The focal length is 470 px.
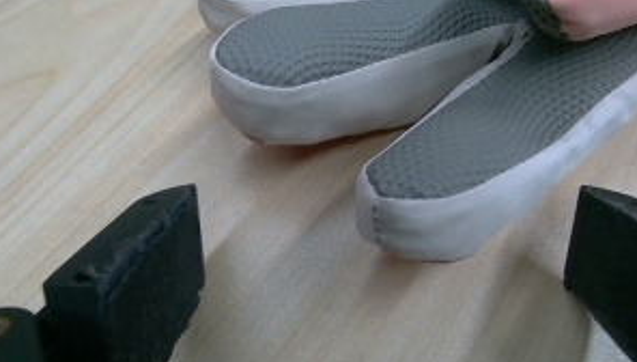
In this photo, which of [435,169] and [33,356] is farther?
[435,169]

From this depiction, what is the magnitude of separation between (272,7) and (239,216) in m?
0.05

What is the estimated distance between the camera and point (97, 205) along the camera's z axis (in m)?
0.12

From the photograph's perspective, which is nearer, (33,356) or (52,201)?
(33,356)

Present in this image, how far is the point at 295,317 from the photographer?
0.10 metres

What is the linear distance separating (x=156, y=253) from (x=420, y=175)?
45 mm

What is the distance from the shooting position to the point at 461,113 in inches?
3.63

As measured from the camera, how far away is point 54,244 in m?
0.11

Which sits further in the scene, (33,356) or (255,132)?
(255,132)

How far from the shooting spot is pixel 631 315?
0.07 metres

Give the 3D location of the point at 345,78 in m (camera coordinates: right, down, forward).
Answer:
(0.006, -0.022, 0.099)

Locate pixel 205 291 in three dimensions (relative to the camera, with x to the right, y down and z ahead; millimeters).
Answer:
(-25, 24, 104)

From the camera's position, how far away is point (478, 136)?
87 millimetres

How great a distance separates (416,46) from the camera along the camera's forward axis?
10.2cm

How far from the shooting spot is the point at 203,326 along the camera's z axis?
100mm

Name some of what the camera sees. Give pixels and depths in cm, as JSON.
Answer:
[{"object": "table", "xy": [18, 63], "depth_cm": 13.8}]

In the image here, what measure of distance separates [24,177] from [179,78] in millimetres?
46
